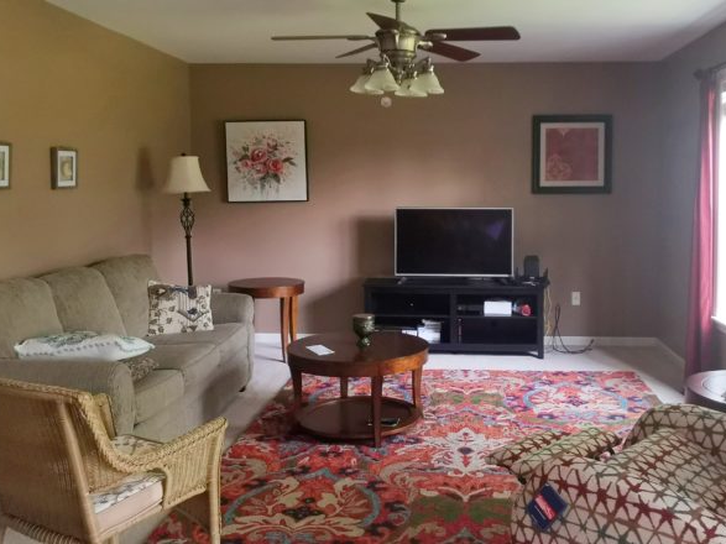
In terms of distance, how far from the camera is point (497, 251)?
6.10 metres

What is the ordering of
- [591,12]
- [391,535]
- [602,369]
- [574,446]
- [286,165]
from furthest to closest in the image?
[286,165] → [602,369] → [591,12] → [391,535] → [574,446]

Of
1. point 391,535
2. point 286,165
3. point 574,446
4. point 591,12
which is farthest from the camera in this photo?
point 286,165

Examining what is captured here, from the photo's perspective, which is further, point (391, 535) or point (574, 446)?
point (391, 535)

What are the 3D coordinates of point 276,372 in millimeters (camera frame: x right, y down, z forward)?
(-619, 728, 5579)

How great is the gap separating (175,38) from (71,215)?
5.10ft

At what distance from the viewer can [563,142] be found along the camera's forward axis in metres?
6.21

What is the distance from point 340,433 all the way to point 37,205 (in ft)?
6.93

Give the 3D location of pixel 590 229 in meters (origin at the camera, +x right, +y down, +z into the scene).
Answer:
(1.92, -0.36, 6.26)

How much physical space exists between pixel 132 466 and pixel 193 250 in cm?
449

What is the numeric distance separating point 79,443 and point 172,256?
417 centimetres

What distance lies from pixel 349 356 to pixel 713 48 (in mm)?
3166

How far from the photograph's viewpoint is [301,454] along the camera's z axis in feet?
12.6

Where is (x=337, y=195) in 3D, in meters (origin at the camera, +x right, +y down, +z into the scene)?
(-0.22, -0.65, 6.52)

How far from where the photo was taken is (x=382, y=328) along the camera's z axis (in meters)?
6.13

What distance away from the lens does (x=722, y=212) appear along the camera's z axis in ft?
15.7

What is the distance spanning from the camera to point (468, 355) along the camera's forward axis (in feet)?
19.6

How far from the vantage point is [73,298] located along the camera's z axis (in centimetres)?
420

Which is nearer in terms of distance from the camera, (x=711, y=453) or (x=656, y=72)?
(x=711, y=453)

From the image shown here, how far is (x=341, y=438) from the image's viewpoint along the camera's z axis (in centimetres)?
396

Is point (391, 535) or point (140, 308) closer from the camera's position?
point (391, 535)

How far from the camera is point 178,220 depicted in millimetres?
6403

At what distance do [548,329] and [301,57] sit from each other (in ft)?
9.96
